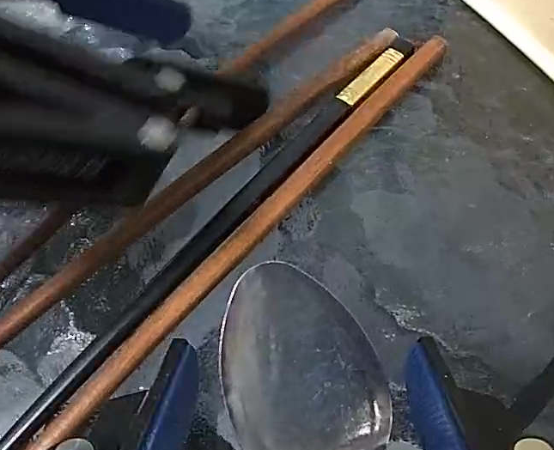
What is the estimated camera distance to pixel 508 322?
0.13 m

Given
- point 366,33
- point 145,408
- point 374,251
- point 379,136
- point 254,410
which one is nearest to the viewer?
point 145,408

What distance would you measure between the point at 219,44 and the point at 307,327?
0.12 metres

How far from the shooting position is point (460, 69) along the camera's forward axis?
0.18 meters

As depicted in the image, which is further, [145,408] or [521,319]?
[521,319]

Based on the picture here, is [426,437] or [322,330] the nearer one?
[426,437]

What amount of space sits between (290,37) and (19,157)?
13.8 centimetres

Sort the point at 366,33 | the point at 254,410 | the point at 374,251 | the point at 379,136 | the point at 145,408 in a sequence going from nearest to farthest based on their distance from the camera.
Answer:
the point at 145,408 < the point at 254,410 < the point at 374,251 < the point at 379,136 < the point at 366,33

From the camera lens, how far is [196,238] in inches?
5.81

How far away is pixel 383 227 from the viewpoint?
5.83 inches

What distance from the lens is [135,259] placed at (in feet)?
0.48

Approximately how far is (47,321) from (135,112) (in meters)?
0.07

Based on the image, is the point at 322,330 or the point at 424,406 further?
the point at 322,330

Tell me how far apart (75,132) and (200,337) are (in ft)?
0.23

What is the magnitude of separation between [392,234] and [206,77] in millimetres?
67

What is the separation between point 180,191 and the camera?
0.508ft

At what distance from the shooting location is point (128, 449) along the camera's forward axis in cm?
7.8

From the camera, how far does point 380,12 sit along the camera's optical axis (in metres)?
0.20

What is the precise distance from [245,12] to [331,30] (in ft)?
0.12

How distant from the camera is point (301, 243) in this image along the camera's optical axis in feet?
0.48

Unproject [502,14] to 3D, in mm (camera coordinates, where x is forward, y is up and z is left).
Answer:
(189, 86, -91)

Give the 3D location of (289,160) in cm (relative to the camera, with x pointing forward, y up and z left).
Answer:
(15.9, 2.0, -0.4)

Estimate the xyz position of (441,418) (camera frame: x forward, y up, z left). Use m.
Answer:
(0.086, -0.034, -0.029)
